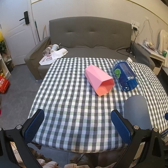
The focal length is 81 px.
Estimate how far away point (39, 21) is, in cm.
83.7
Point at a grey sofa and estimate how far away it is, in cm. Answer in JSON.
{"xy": [88, 40], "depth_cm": 93.7}
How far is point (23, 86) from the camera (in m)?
1.010
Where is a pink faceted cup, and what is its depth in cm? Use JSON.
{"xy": [99, 81], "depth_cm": 20.8}
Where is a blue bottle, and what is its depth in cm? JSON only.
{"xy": [125, 77], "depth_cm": 21.6}
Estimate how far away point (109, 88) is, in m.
0.244
